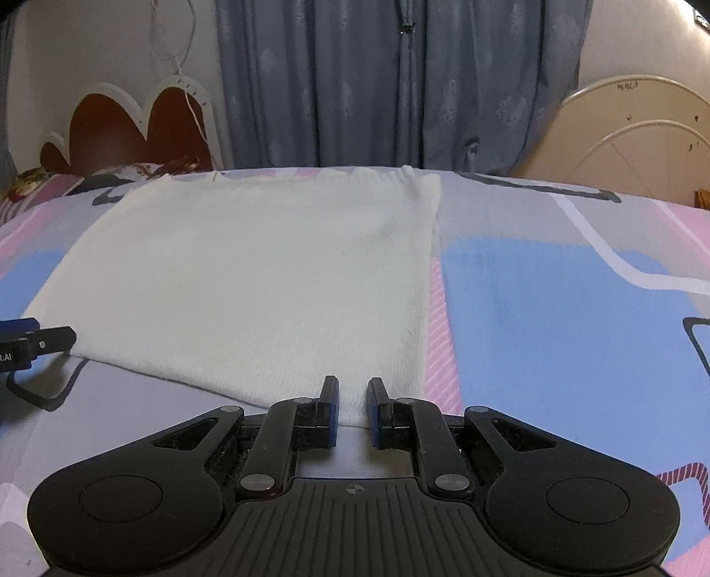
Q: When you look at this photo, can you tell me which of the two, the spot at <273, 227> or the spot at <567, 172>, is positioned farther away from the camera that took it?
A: the spot at <567, 172>
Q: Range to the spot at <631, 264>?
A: 26.2 cm
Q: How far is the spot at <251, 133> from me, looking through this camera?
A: 114.1 cm
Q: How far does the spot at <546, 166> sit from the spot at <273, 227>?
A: 125.9 cm
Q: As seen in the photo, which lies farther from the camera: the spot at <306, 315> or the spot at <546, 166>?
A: the spot at <546, 166>
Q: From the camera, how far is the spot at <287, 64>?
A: 93.0 cm
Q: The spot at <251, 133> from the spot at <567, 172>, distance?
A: 130.5 cm
